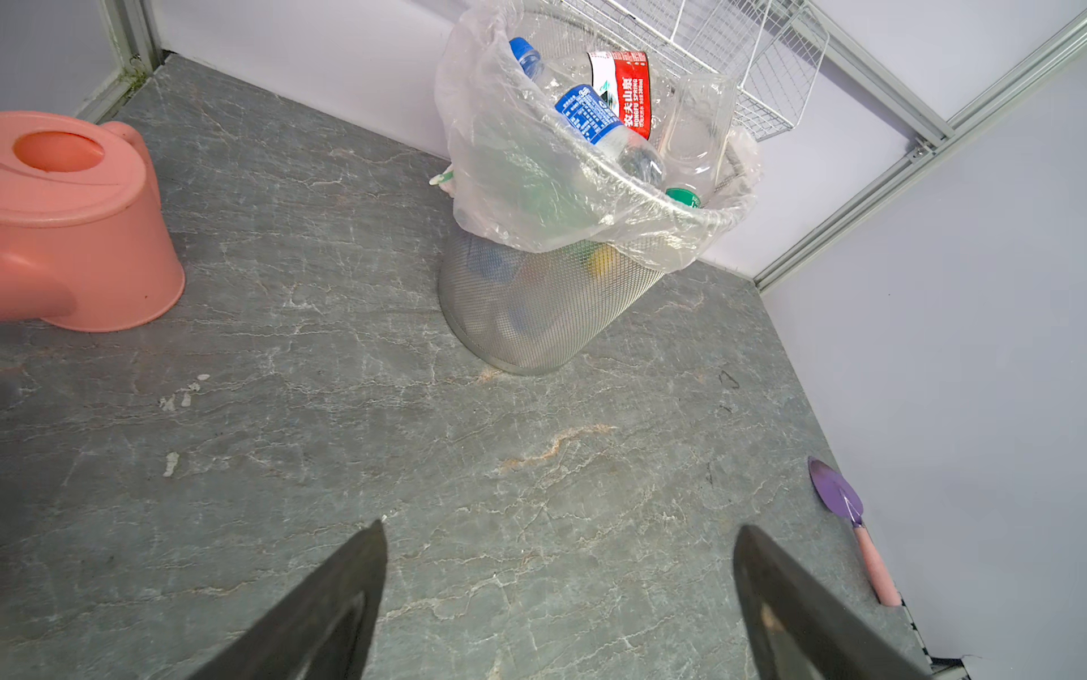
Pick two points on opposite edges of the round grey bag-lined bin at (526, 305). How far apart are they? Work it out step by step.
Physical span ≈ 21.2 cm
Opposite edges: (439, 296), (619, 314)
Span in the image = √((619 − 439)² + (314 − 296)²) = 181 px
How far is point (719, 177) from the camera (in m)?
0.386
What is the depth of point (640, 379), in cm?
57.3
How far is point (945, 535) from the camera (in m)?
0.595
